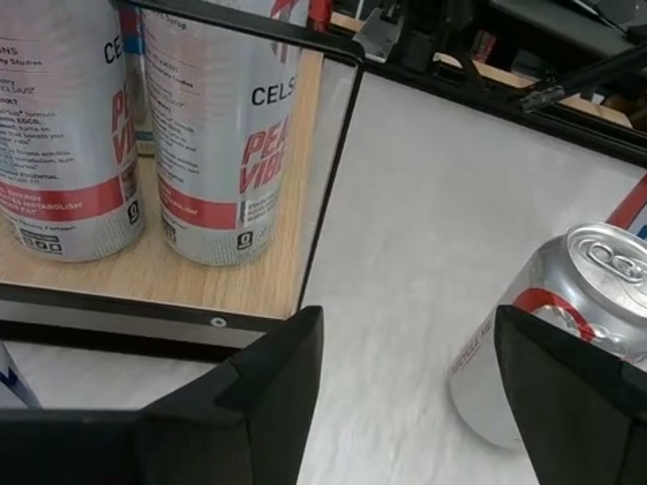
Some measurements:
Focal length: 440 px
extra camera distance the spot at pixel x=585, y=142 compared to the spot at pixel x=628, y=350 (mm):
365
sensor-to-spot at pixel x=438, y=38 distance (mm):
504
more distant of the spot at pixel x=42, y=299 / the spot at pixel x=278, y=410:
spot at pixel x=42, y=299
range to the spot at pixel x=434, y=115 (mm):
495
